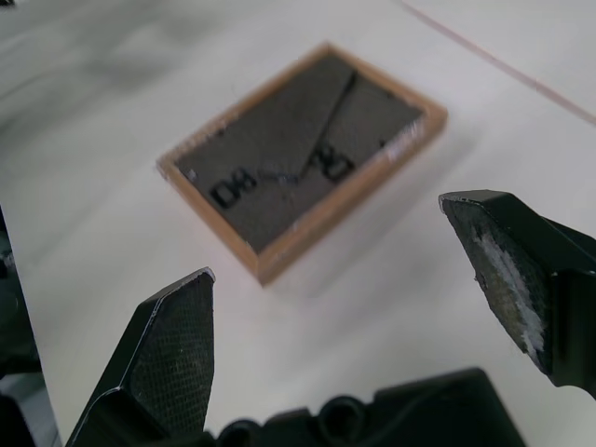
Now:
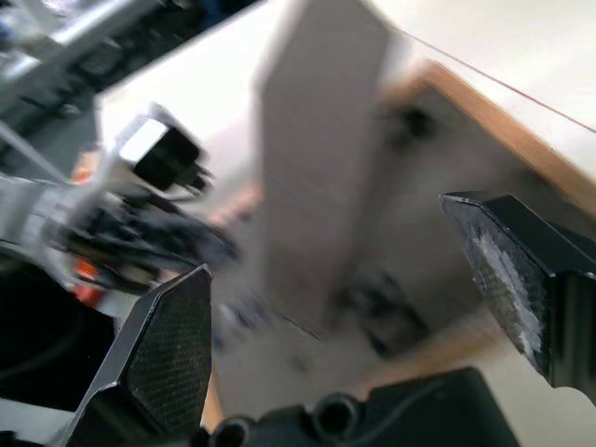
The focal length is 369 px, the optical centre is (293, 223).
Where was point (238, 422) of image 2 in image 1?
on the gripper
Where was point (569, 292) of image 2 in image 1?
on the gripper
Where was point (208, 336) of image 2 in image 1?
on the gripper
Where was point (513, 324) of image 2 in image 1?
on the gripper
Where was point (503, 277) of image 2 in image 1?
on the gripper
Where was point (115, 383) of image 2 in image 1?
on the gripper
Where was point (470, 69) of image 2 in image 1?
out of view
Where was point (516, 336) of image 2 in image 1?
on the gripper
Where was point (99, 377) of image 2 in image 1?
on the gripper
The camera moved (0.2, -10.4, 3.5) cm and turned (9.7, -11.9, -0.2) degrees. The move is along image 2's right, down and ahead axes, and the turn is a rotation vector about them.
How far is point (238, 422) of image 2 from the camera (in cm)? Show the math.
Same point in image 1: it moves with the camera, so can't triangulate
Depth by eye: about 5.6 cm
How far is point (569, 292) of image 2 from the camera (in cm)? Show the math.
Same point in image 1: it moves with the camera, so can't triangulate
Depth by eye: about 6.0 cm
